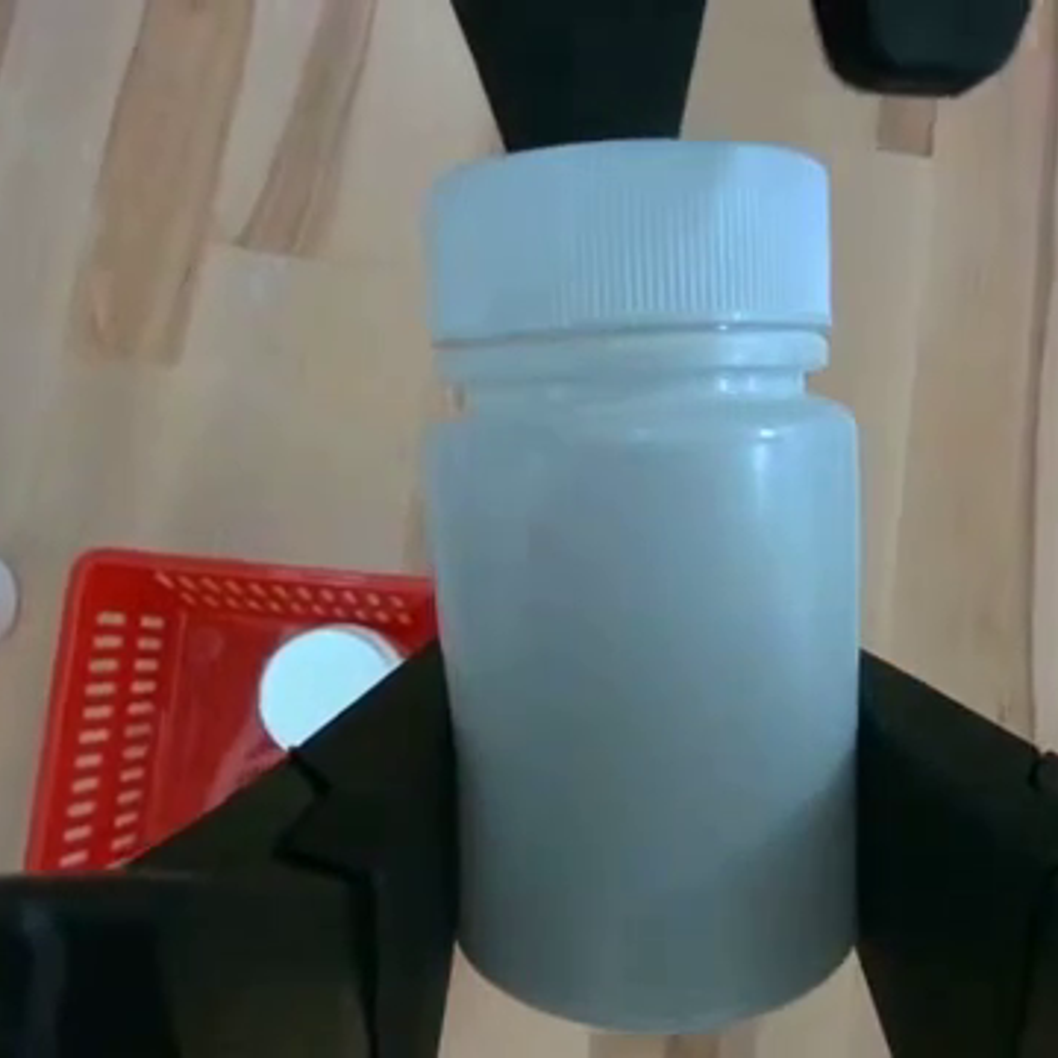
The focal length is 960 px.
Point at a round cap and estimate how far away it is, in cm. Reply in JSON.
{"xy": [636, 233], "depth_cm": 7.5}
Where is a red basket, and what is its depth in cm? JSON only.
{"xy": [177, 621], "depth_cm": 31.9}
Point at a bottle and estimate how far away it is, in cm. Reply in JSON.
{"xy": [642, 471], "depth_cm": 7.6}
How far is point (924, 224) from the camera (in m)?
0.365
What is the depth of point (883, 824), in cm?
8.5
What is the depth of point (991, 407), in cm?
35.7
